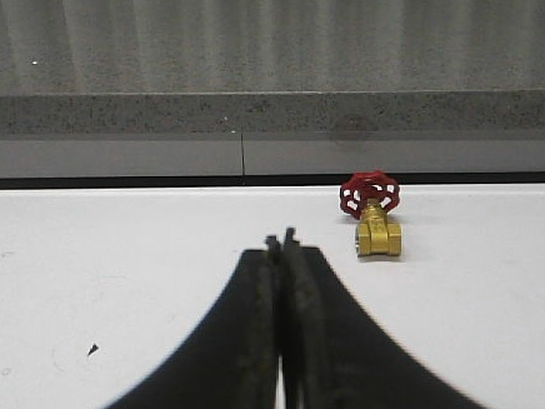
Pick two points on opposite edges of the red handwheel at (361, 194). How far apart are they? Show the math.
Real size ≈ 4.8 cm
Edges: (340, 197), (397, 190)
Size in the image = sqrt((397 - 340)^2 + (197 - 190)^2) = 57 px
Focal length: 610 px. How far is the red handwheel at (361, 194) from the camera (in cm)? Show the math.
Depth = focal length * real size / size in the image = 610 * 4.8 / 57 = 51.4 cm
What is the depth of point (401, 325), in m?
0.41
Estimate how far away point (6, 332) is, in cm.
41.0
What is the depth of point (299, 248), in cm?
12.2
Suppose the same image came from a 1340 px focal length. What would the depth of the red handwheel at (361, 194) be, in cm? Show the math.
Depth = focal length * real size / size in the image = 1340 * 4.8 / 57 = 112.8 cm
